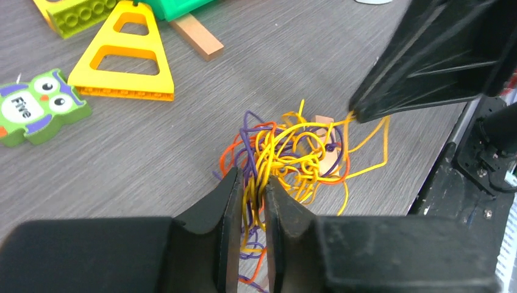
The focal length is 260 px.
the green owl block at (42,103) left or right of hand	left
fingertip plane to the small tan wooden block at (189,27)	230 mm
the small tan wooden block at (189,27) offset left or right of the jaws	left by 79 mm
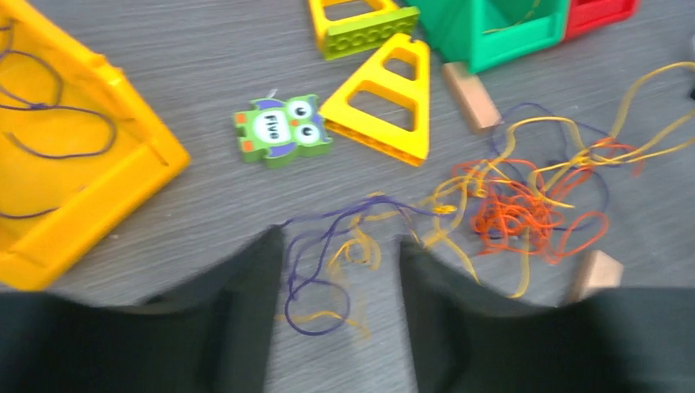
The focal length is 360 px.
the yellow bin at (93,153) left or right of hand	left
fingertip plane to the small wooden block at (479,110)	187 mm
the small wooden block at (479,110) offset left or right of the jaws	right by 124 mm
